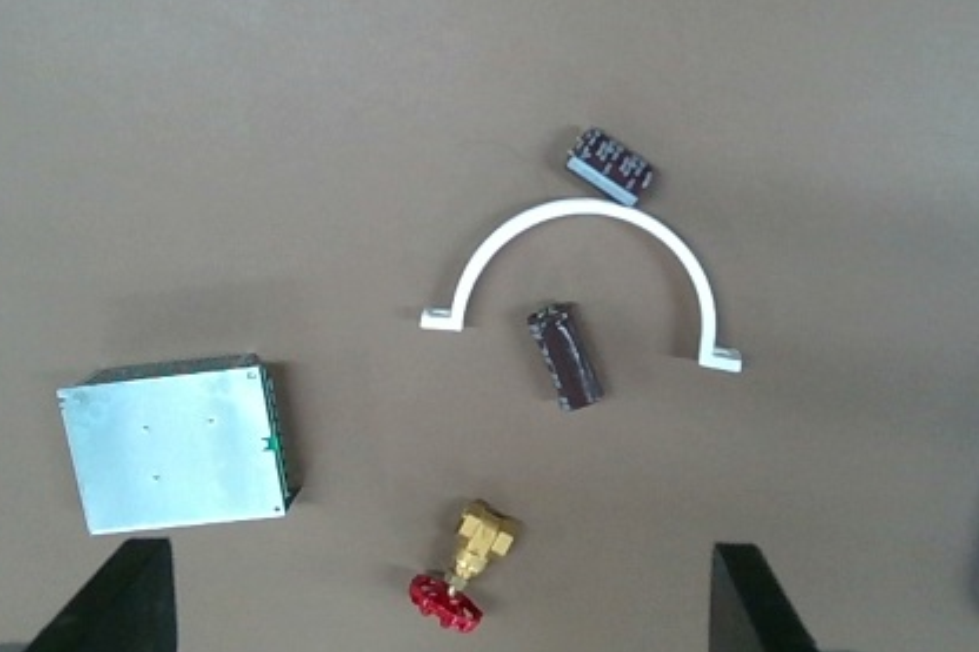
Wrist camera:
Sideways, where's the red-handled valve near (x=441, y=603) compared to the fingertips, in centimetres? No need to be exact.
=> Left 3 centimetres
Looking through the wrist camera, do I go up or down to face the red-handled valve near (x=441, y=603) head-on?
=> Down
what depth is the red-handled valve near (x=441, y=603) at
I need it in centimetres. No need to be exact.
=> Approximately 58 centimetres
